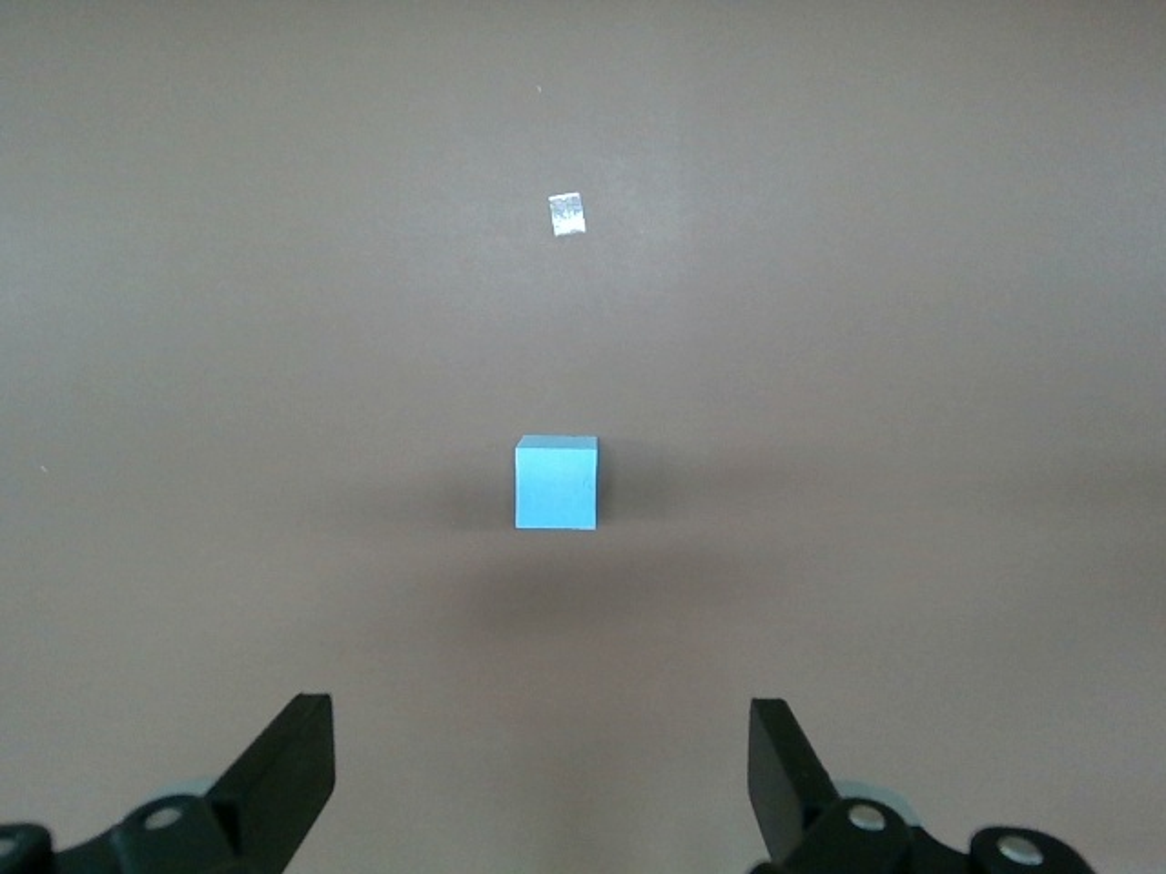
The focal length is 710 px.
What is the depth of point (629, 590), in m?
0.60
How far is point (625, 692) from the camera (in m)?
0.62
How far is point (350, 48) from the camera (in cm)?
52.0
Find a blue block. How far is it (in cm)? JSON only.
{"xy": [556, 468], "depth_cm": 51.8}
